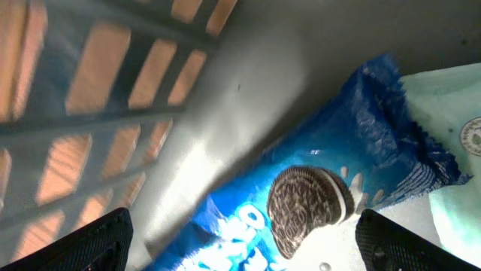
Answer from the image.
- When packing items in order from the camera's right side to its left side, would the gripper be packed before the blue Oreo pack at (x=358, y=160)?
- no
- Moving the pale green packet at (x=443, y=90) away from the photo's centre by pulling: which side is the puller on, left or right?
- right
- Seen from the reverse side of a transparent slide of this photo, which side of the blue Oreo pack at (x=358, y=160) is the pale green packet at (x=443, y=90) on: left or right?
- left
